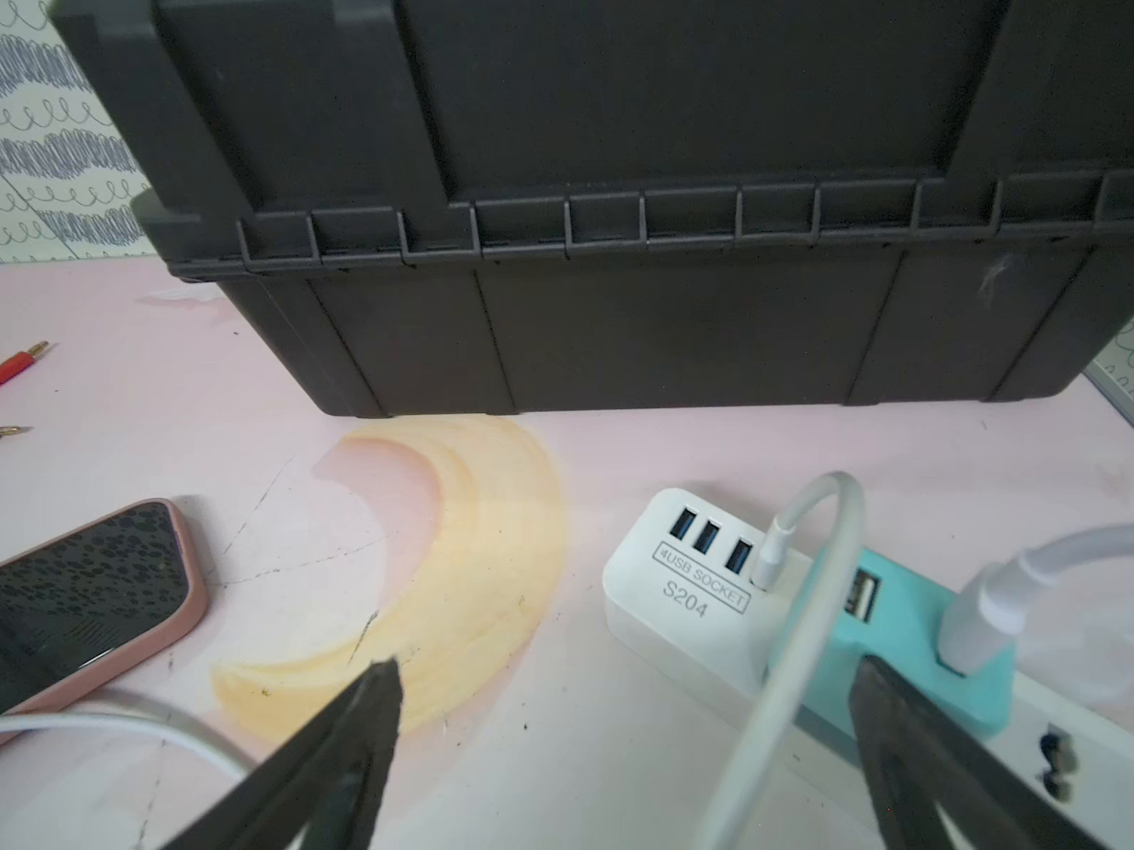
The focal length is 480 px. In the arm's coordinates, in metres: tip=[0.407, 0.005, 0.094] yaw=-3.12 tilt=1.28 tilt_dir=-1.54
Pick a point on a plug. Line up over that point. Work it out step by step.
Plug: at (888, 624)
Spot straight below the gripper: (634, 783)
Error right in the image ≈ 0.057 m
Error up in the image ≈ 0.011 m
Image right, in the arm's axes = (cos(yaw), sin(yaw)) = (cos(-3.12), sin(-3.12)) = (-1.000, -0.022)
Image up, in the arm's axes = (-sin(yaw), cos(yaw)) = (0.022, -1.000)
Move = error right · image right + error up · image up = 0.057 · (-1.000, -0.022) + 0.011 · (0.022, -1.000) = (-0.057, -0.012) m
Goal = tip + move = (0.407, 0.005) + (-0.057, -0.012) = (0.350, -0.007) m
Length of the move = √((-0.057)² + (-0.012)²) = 0.058 m
Lined up before the move (within 0.02 m)? 0.058 ≥ 0.02, so no
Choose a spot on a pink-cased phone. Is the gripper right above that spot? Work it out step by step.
Pink-cased phone: at (151, 642)
Spot straight below the gripper: (634, 783)
Error right in the image ≈ -0.178 m
Error up in the image ≈ 0.039 m
Image right, in the arm's axes = (cos(yaw), sin(yaw)) = (cos(-3.12), sin(-3.12)) = (-1.000, -0.022)
Image up, in the arm's axes = (-sin(yaw), cos(yaw)) = (0.022, -1.000)
Move = error right · image right + error up · image up = -0.178 · (-1.000, -0.022) + 0.039 · (0.022, -1.000) = (0.179, -0.035) m
Goal = tip + move = (0.407, 0.005) + (0.179, -0.035) = (0.586, -0.030) m
Length of the move = √(0.179² + (-0.035)²) = 0.182 m
Lined up (within 0.02 m)? 0.182 ≥ 0.02, so no
